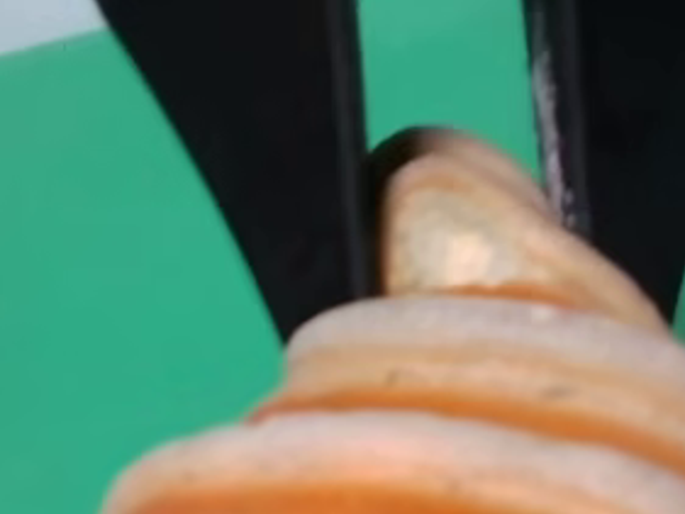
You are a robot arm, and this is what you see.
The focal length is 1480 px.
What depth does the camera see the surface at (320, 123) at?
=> Approx. 14.1 centimeters.
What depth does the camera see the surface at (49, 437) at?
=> Approx. 44.0 centimeters.
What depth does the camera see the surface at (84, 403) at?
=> Approx. 44.8 centimeters.
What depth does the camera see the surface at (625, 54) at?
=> Approx. 14.4 centimeters.
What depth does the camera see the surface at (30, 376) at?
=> Approx. 46.2 centimeters.
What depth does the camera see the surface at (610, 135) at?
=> Approx. 14.6 centimeters.
